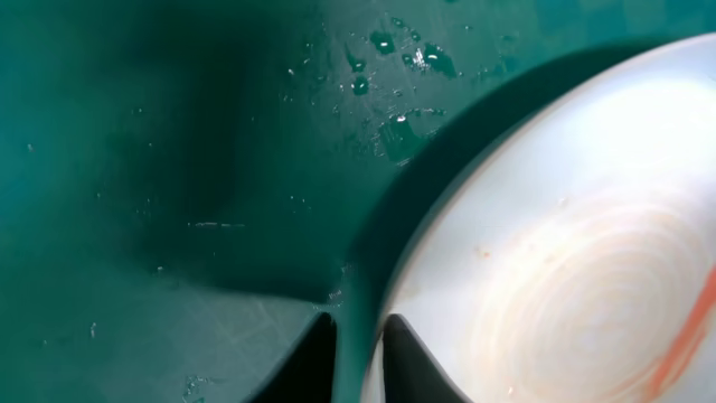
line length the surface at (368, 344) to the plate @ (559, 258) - 6.9 cm.
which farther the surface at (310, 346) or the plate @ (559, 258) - The plate @ (559, 258).
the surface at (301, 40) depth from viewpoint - 8.5 cm.
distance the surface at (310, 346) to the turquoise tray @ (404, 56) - 7.2 cm.
